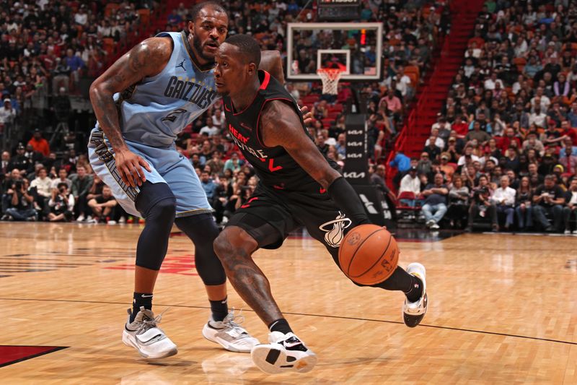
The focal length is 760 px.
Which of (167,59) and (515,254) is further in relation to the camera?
(515,254)

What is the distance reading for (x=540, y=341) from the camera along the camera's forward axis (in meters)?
4.30

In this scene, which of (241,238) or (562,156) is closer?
(241,238)

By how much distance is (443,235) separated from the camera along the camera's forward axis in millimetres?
13547

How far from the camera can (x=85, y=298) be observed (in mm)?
5773

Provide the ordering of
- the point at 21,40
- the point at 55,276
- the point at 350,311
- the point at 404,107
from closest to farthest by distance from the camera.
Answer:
the point at 350,311 < the point at 55,276 < the point at 404,107 < the point at 21,40

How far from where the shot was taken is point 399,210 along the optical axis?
15.5 m

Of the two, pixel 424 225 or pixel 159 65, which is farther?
pixel 424 225

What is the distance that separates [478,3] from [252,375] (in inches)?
802

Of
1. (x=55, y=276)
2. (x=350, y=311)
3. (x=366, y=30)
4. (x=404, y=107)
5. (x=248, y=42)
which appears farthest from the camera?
(x=404, y=107)

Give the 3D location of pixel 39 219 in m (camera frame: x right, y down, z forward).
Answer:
(-5.66, 0.62, 17.22)

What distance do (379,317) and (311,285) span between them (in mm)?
1689

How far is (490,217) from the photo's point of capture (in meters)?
14.6

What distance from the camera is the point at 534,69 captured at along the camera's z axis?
1783cm

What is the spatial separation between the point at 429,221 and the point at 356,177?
8.62ft

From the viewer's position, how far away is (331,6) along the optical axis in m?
12.9

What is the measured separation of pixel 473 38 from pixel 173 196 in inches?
666

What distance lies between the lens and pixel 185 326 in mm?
4699

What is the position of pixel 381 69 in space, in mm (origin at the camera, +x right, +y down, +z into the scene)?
(1608, -2127, 13156)

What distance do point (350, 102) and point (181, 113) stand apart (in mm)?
9073

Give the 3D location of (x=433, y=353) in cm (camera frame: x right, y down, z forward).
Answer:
(76, 85, 399)

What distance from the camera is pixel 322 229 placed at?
3959 mm

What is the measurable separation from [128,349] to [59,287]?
2.55 m
